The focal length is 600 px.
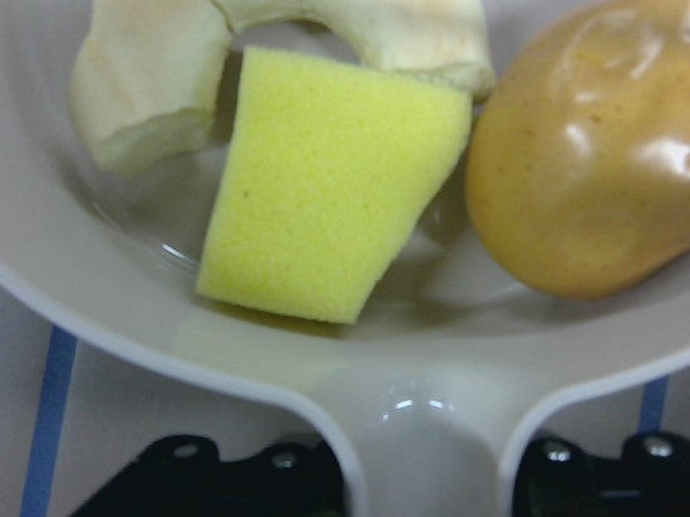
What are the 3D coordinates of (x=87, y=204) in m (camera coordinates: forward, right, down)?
(0.160, -0.068, -0.014)

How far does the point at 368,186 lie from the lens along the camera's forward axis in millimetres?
141

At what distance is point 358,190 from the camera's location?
0.141 meters

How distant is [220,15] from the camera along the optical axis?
0.494 feet

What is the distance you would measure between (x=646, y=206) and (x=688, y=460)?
0.058m

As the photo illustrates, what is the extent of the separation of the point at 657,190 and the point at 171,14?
12.2 centimetres

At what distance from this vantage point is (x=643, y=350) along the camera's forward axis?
0.425ft

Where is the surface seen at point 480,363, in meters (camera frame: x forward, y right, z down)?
(0.136, 0.031, 0.024)

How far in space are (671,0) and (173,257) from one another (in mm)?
139

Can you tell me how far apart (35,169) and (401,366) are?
10.1 cm

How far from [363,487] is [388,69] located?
0.318ft

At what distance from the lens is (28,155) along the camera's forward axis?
0.494 feet

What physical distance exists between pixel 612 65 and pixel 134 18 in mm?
114

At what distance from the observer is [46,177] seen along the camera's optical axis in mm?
152

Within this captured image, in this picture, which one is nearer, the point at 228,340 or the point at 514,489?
the point at 514,489

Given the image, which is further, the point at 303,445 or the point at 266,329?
the point at 266,329

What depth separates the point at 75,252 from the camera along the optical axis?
0.140m

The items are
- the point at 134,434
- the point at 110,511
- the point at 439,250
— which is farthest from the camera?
the point at 134,434

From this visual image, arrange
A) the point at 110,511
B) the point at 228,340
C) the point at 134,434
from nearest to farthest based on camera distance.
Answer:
1. the point at 110,511
2. the point at 228,340
3. the point at 134,434

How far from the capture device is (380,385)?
0.419 ft

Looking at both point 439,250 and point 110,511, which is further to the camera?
point 439,250

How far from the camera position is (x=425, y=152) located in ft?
0.460

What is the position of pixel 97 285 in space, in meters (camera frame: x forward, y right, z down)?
(0.134, -0.054, 0.006)
